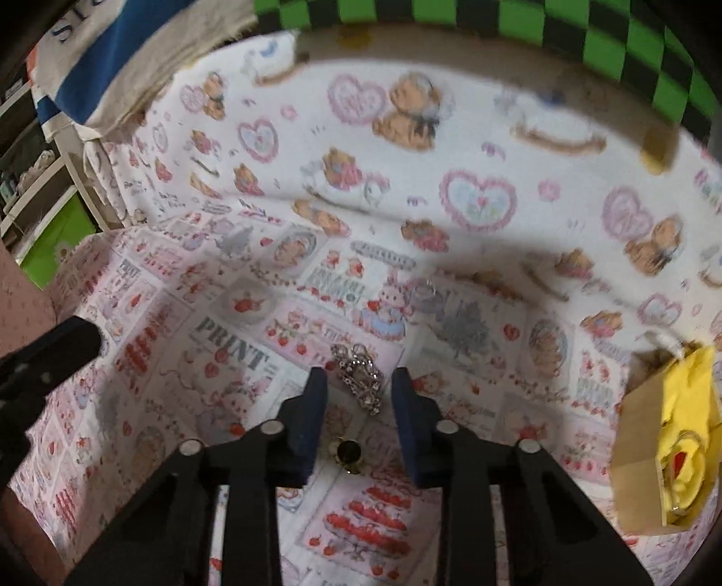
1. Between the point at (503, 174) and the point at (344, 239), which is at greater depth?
The point at (344, 239)
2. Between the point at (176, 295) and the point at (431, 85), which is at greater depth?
The point at (176, 295)
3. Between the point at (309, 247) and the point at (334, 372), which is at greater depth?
The point at (309, 247)
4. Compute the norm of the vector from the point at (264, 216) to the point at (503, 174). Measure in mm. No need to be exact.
182 mm
